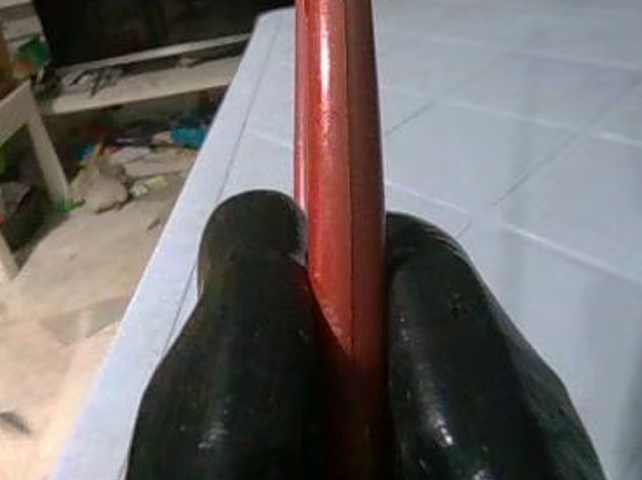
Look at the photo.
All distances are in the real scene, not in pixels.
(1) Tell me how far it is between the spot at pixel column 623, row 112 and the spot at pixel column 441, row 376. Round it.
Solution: around 42 cm
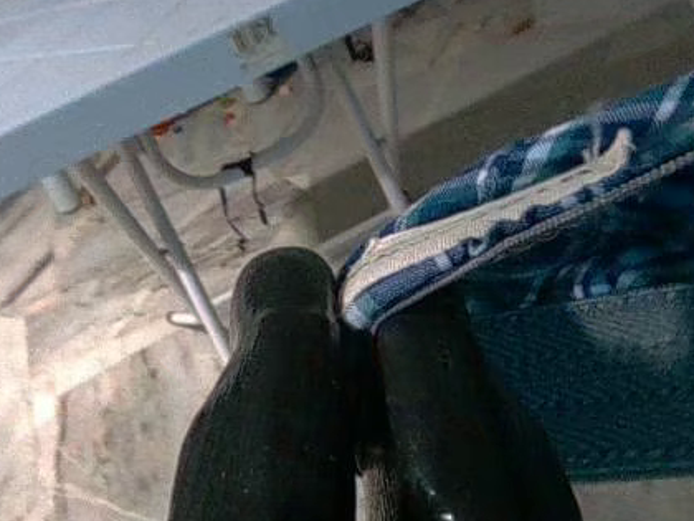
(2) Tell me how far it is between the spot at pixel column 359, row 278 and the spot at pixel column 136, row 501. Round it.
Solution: around 114 cm
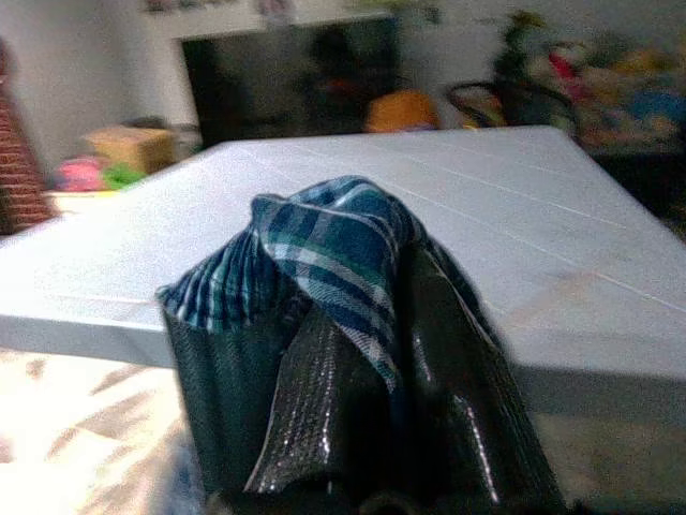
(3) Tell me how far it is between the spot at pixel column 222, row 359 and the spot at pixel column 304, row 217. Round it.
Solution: around 3 cm
